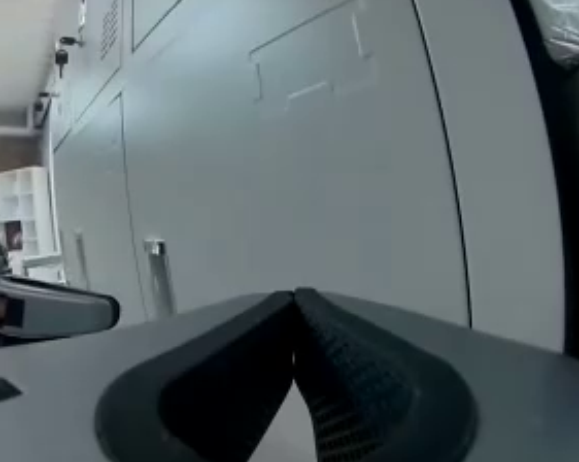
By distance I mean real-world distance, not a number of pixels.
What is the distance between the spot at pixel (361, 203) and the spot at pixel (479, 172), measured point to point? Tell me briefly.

About 4.7 cm, straight-line.

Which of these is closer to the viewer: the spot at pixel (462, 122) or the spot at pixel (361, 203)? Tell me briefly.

Should be the spot at pixel (462, 122).

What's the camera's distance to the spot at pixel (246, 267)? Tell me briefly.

About 18.4 cm from the camera.

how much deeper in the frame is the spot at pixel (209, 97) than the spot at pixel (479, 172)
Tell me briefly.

The spot at pixel (209, 97) sits 8.8 cm further back.

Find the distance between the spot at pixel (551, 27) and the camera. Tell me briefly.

About 10.9 cm from the camera.

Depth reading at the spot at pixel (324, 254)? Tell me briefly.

That's 14.2 cm.

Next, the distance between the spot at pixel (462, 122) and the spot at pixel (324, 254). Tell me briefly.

Straight line: 8.0 cm.

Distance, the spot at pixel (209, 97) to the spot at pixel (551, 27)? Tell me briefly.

Just about 20.4 cm.

